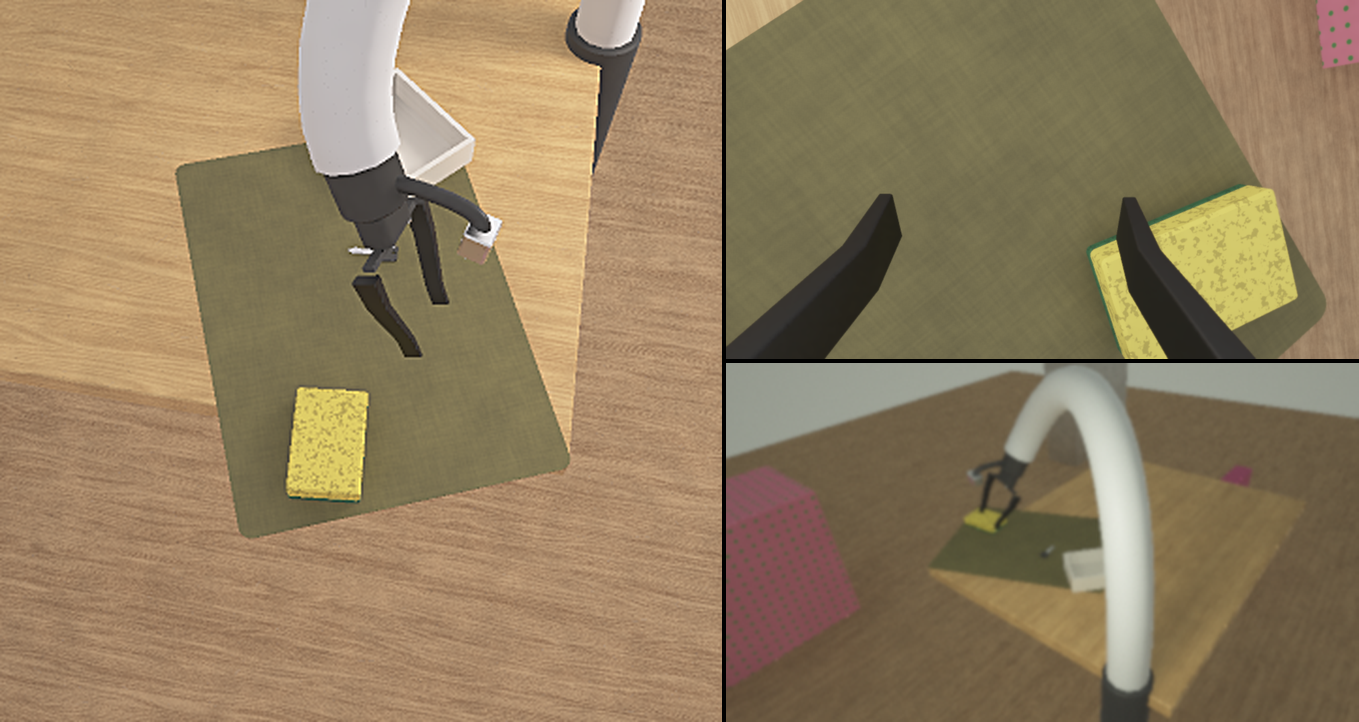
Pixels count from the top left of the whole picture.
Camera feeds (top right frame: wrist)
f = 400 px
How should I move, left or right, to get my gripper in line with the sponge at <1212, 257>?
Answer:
Right.
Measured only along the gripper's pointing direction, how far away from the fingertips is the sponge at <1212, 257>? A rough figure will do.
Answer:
About 2 in.
